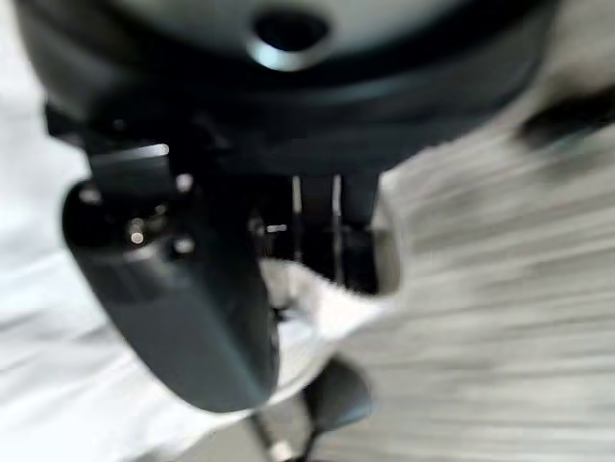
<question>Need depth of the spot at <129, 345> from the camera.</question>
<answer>6.7 cm</answer>
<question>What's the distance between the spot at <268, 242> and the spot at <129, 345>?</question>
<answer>6.7 cm</answer>
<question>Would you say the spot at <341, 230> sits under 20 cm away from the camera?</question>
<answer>yes</answer>
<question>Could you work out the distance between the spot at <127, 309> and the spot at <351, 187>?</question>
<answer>8.2 cm</answer>
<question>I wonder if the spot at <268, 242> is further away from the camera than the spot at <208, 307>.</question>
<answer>yes</answer>
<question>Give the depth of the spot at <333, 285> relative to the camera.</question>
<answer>11.1 cm</answer>
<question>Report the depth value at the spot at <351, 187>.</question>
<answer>11.0 cm</answer>
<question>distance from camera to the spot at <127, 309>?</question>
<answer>5.9 cm</answer>
